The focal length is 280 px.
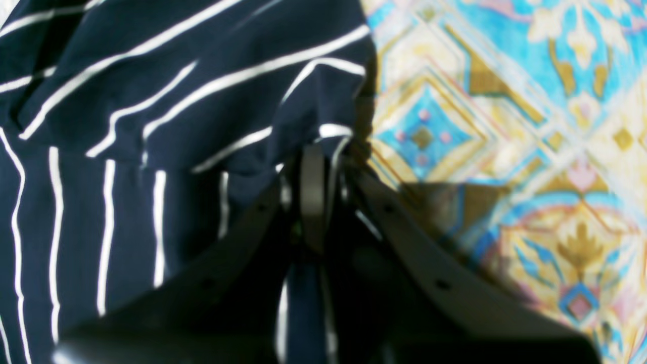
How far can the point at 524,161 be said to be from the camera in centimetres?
11.1

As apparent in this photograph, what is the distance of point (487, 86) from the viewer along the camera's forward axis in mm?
114

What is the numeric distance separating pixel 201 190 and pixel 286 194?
0.045 meters

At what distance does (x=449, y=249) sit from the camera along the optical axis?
0.366ft

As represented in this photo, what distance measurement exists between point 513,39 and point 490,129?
39mm

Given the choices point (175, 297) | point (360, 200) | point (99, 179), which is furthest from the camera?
point (99, 179)

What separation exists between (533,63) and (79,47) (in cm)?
19.2

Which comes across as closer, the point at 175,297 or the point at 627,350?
the point at 175,297

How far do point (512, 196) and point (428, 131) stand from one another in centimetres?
4.2

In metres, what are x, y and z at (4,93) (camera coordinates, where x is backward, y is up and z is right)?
(-0.123, 0.040, -0.146)

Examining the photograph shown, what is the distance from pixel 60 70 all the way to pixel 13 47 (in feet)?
0.083

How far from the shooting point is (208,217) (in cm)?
11.4

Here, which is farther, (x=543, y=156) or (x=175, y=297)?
(x=543, y=156)

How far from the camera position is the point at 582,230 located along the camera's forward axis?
108 millimetres

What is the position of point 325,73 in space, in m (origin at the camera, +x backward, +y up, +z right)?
(-0.107, 0.042, 0.000)

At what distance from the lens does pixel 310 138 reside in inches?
4.28

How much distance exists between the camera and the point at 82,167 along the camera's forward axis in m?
0.126

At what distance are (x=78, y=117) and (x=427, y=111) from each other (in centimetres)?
15.2

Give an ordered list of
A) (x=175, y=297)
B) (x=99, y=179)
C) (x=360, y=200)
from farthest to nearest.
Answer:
(x=99, y=179) → (x=360, y=200) → (x=175, y=297)

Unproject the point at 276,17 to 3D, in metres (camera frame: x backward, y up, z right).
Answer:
(-0.109, 0.065, -0.019)

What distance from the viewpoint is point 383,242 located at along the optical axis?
0.236 ft

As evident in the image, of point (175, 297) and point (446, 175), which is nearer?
point (175, 297)

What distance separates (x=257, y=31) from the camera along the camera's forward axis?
109 mm
